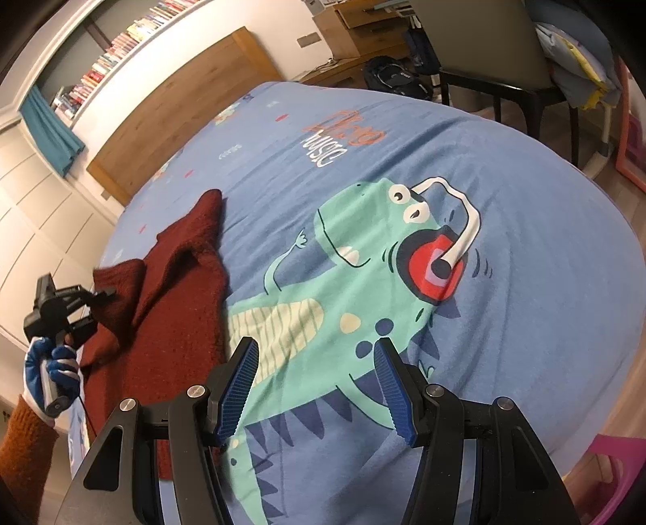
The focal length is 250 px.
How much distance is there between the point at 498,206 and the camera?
0.170m

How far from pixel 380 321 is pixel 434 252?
6.9cm

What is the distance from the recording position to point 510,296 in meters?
0.135

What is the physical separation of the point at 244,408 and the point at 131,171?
210.2 centimetres

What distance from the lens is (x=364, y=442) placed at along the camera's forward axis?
0.462ft

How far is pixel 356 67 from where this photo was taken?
1189 mm

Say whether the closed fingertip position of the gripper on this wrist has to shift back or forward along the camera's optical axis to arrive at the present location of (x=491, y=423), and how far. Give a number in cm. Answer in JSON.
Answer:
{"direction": "back", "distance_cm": 7.3}

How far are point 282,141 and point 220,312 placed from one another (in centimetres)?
38.8

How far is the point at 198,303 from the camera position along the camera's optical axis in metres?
0.263

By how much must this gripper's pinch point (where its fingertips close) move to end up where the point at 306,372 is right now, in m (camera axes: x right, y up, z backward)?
(-0.011, -0.038, -0.055)

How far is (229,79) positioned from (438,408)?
1985mm

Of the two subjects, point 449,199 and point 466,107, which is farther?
point 466,107

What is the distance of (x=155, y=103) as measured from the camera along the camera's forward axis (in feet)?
3.845

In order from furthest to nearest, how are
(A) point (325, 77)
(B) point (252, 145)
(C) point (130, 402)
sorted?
(A) point (325, 77), (B) point (252, 145), (C) point (130, 402)

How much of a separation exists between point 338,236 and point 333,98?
0.531 metres

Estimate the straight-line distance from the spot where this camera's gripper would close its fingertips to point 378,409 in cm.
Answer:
7.0

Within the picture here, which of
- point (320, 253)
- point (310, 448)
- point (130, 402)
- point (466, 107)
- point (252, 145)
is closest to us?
point (130, 402)

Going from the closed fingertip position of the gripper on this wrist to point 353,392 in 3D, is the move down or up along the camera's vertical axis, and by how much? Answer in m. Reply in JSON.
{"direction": "down", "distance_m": 0.046}

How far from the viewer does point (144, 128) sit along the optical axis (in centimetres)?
125.9

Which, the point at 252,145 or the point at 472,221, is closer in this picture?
the point at 472,221

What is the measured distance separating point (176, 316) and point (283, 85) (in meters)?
1.342

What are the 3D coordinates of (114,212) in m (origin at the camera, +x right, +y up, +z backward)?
(-1.845, 0.577, -1.626)

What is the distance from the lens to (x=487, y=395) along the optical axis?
0.113 m

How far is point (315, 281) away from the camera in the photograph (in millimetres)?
221

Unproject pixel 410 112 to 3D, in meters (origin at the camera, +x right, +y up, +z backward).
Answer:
(0.153, 0.272, -0.324)

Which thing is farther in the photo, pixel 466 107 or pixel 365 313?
pixel 466 107

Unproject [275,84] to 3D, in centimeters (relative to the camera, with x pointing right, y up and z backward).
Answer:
(-26.9, 120.5, -119.9)
